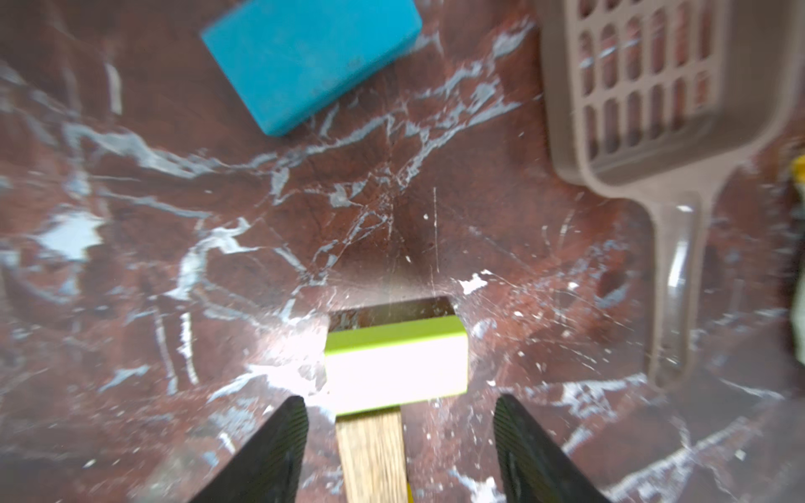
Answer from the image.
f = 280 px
hand lined up w/ the tan block at (370, 453) to within 2.2 cm? Answer: No
How far forward until the jaws are level with the tan block at (370, 453), in cm? Answer: Roughly 1.4 cm ahead of the tips.
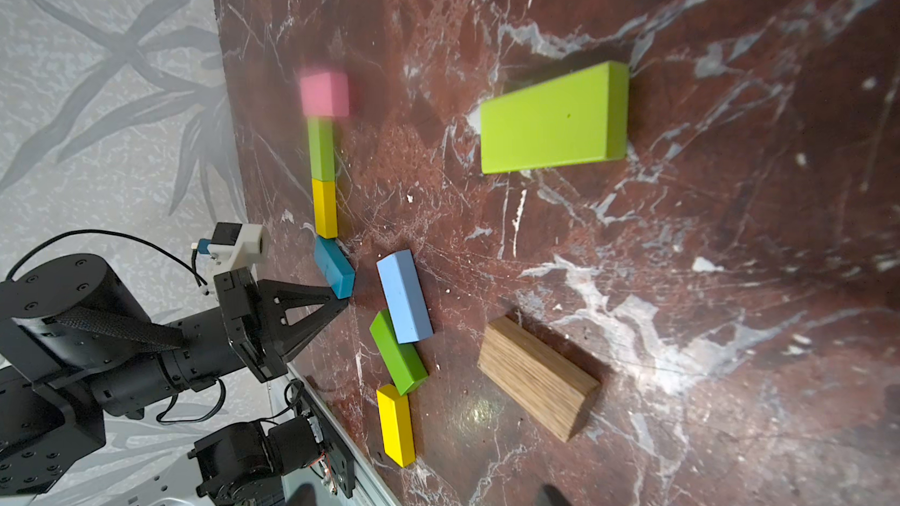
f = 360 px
How far forward until the jaws are level with the yellow block at (325, 207), in cm? Answer: Roughly 27.3 cm ahead of the tips.
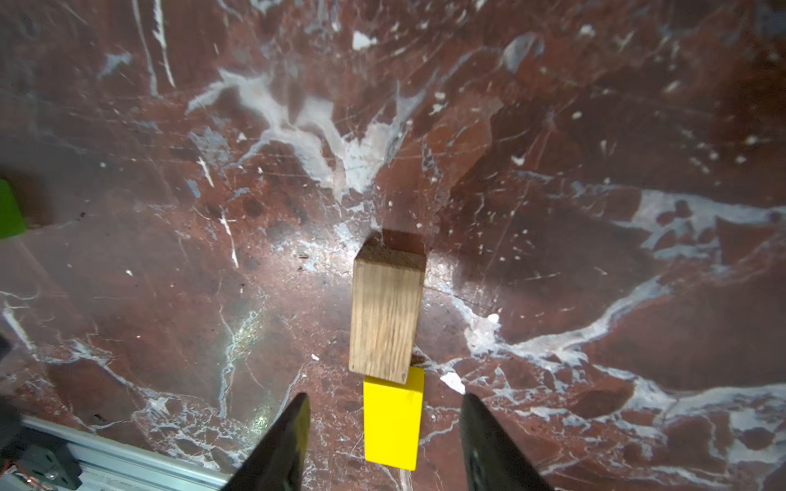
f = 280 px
How far forward until the jaws are level with the yellow block at (393, 421), in cm? Answer: Roughly 3.0 cm ahead of the tips.
